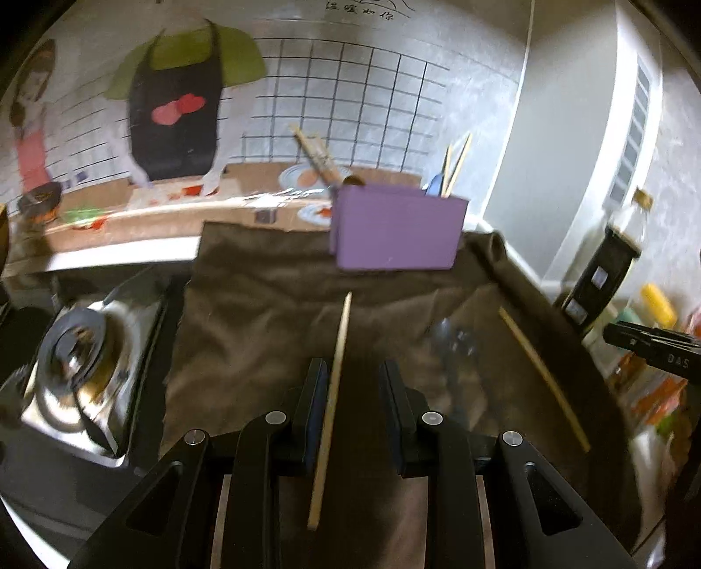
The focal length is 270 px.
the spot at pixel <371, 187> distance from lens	298 mm
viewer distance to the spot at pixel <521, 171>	352 mm
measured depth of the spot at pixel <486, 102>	316 mm
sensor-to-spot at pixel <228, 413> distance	189 mm
